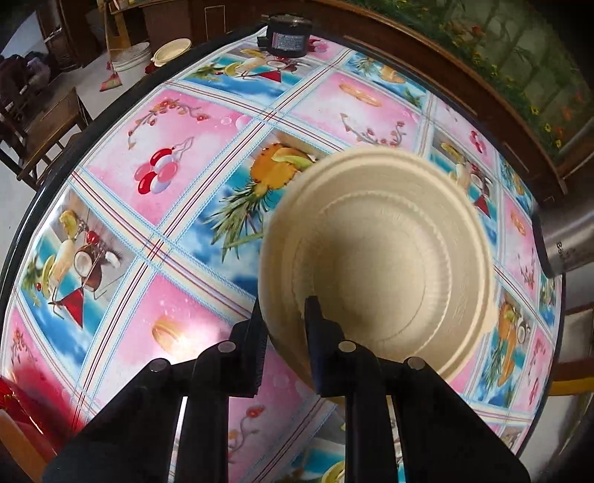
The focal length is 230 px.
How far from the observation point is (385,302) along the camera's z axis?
13.2 centimetres

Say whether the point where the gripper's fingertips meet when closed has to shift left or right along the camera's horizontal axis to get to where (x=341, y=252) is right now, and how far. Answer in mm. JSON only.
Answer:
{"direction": "right", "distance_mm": 34}

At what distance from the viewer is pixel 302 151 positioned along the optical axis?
0.572 feet

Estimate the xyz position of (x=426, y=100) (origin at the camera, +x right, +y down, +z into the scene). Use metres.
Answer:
(0.203, -0.205, 0.236)

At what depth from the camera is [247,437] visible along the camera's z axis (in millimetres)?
106

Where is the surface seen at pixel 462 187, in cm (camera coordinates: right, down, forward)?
(19.5, -6.1, 19.0)

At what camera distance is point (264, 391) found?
0.118m

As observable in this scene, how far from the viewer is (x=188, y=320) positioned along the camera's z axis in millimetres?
127

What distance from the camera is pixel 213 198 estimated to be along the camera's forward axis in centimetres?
15.3

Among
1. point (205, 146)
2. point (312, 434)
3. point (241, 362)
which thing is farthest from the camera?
point (205, 146)

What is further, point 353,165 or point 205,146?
point 205,146

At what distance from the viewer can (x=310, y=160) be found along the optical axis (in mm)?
172

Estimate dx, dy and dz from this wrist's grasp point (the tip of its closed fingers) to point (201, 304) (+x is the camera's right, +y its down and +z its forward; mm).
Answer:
(-51, 3, 0)

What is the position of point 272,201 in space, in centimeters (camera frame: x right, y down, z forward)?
(-0.9, -2.9, 15.7)

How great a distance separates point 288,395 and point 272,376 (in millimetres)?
17

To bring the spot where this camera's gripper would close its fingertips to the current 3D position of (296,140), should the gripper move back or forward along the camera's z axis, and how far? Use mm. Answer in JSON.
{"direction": "forward", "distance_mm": 47}

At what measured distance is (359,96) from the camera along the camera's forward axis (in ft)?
0.694

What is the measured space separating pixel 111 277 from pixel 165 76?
24.4 centimetres

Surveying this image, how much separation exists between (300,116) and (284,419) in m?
0.240

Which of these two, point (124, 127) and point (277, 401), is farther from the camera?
point (124, 127)

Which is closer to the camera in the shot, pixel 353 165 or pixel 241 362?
pixel 241 362

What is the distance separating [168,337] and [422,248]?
0.176m

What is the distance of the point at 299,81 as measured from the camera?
0.208m

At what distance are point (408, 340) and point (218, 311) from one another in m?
0.123

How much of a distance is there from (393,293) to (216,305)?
0.367ft

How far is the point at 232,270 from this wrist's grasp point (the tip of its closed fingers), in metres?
0.038

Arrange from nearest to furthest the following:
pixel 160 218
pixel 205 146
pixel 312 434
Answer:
1. pixel 312 434
2. pixel 160 218
3. pixel 205 146
